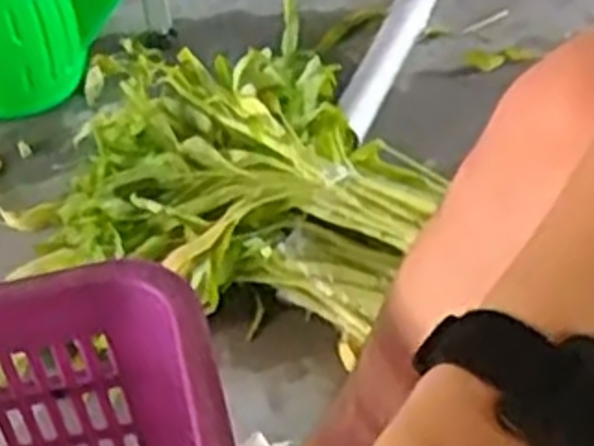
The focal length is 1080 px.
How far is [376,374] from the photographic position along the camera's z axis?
63.8cm

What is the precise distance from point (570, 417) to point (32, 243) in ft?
3.028

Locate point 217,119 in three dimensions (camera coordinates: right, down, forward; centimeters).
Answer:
(-7.9, -10.2, 105.8)

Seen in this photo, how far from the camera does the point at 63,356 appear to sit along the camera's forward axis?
61.6 cm

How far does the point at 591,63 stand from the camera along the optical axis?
1.451 feet

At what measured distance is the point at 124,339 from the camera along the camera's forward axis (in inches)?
24.00

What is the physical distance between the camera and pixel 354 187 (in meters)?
0.997

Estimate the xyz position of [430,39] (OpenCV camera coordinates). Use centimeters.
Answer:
(16.3, -22.6, 135.6)

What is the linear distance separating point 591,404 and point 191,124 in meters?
0.799

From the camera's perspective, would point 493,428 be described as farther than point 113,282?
No

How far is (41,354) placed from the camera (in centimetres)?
61.0

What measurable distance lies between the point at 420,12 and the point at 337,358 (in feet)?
1.847

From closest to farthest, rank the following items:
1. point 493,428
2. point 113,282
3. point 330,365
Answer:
point 493,428
point 113,282
point 330,365

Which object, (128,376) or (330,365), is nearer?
(128,376)

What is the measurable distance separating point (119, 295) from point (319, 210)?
1.446 ft

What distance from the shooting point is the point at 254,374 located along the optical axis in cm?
101.9

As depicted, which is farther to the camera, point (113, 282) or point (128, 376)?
point (128, 376)

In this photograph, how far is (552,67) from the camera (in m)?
0.456

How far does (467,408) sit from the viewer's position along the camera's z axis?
301 mm

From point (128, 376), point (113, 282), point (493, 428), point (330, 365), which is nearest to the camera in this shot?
point (493, 428)

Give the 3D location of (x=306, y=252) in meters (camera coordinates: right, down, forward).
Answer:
(0.007, 0.027, 0.989)

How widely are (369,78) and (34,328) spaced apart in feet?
2.509

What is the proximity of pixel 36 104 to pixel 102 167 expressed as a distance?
0.986ft
